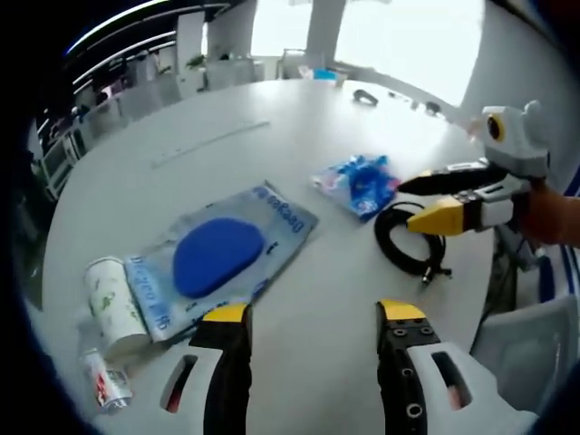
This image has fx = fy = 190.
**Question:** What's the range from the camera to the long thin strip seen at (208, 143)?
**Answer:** 345mm

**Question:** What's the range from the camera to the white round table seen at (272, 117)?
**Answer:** 453mm

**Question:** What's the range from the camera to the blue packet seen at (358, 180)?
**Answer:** 270mm

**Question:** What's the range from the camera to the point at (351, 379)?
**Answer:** 129mm

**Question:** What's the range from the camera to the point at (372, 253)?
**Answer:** 220mm

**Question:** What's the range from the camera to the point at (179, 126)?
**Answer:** 408mm

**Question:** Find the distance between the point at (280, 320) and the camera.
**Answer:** 162mm

